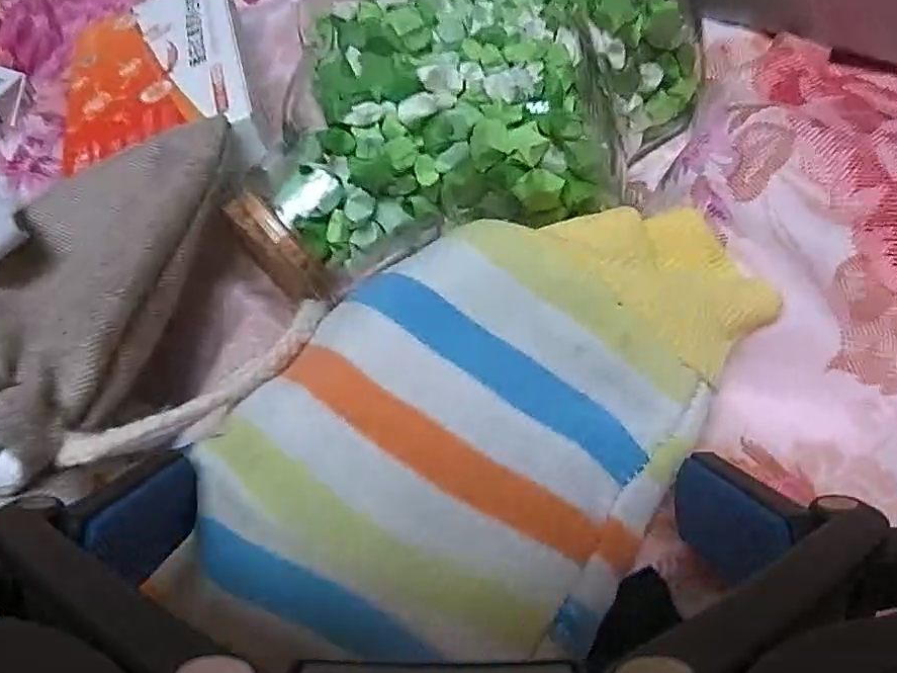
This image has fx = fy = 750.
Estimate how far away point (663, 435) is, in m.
0.160
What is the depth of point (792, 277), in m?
0.188
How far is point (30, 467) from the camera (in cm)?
14.3
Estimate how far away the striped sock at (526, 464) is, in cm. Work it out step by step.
True size ≈ 8.9 cm
Edge pixels: (309, 340), (644, 532)
Size in the image = √((644 - 309)² + (532 - 340)²) = 386 px
Distance from the camera = focal length · true size / size in the image = 750 · 8.9 / 386 = 17.3 cm
